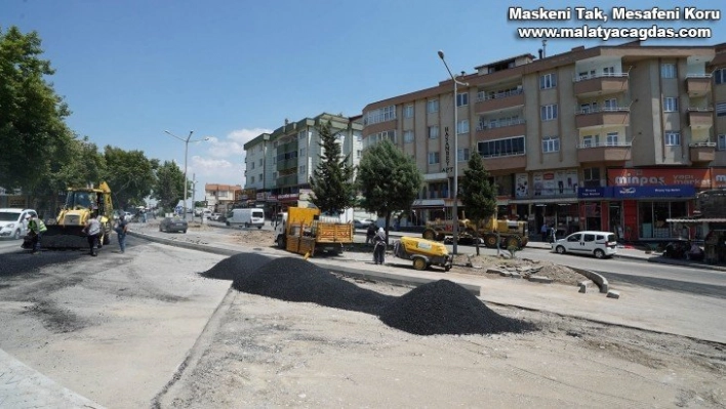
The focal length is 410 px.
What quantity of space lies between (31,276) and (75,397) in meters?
9.63

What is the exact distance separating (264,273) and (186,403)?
7198mm

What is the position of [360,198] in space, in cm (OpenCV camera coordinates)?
(-17, -40, 2655)

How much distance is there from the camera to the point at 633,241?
111 ft

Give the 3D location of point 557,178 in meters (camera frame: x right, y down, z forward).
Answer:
(17.71, -2.34, 37.34)

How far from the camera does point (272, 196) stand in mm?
72312

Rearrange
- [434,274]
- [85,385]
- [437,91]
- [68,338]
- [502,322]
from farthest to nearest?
[437,91], [434,274], [502,322], [68,338], [85,385]

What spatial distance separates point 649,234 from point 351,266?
30.0 meters

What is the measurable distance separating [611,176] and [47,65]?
140ft

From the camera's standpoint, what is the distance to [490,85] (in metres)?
42.1

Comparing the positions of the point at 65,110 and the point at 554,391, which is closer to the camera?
the point at 554,391

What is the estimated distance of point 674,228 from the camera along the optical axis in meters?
33.8

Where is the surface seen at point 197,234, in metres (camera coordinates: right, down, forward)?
(-14.56, 2.61, 36.03)

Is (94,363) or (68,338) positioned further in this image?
(68,338)

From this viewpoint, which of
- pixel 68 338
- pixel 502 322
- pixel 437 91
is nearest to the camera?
pixel 68 338

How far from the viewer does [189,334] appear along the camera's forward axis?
260 inches

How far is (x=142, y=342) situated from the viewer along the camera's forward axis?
609cm

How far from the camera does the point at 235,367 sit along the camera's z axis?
5320 millimetres

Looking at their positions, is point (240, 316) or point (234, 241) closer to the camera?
point (240, 316)

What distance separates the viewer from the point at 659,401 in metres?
4.93

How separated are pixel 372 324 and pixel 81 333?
488cm

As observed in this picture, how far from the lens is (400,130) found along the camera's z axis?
48.7m

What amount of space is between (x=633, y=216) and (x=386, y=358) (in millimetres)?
35358
